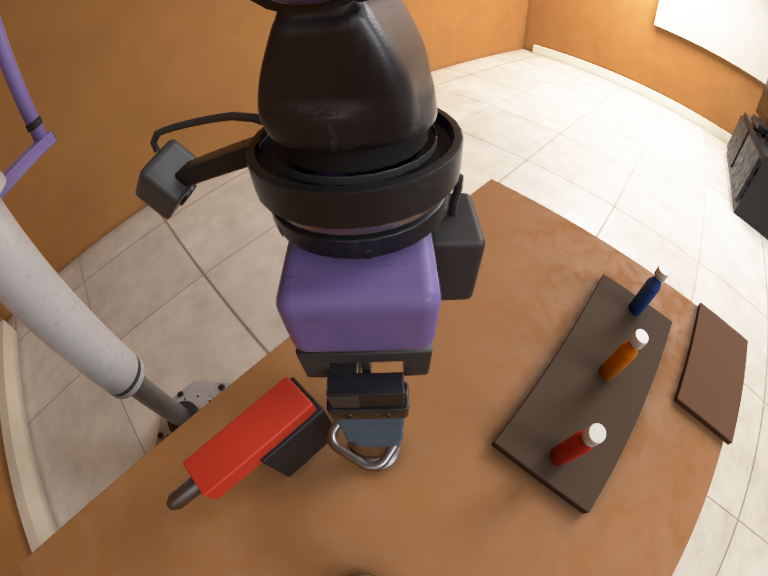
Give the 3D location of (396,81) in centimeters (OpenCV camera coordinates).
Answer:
(0.3, -4.6, 7.1)

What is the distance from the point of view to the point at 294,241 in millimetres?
109

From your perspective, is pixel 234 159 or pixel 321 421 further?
pixel 321 421

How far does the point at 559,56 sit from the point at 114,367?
5.236m

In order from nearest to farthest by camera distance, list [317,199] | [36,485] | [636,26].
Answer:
[317,199] < [36,485] < [636,26]

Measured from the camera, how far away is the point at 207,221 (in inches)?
66.66

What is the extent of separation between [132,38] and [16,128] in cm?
76.7

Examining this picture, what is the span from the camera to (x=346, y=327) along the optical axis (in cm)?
10.6

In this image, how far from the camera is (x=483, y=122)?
227.8 cm

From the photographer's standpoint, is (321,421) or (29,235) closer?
(321,421)

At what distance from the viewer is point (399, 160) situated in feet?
0.307

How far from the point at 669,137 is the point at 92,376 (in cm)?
411.3

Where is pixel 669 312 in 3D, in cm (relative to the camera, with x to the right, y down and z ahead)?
(42.8, 3.7, 41.2)

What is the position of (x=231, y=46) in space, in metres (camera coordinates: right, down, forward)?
(-0.915, -1.449, 1.651)

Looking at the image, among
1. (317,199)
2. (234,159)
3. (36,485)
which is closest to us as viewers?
(317,199)

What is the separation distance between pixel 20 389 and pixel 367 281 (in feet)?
6.850

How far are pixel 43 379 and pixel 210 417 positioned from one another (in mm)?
1641

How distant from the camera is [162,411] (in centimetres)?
76.6

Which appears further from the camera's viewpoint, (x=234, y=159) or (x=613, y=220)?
(x=613, y=220)

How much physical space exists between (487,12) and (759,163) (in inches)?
123.32

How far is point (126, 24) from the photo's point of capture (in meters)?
1.118

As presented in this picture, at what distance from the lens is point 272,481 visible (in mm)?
310

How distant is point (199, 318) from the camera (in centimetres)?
131.1
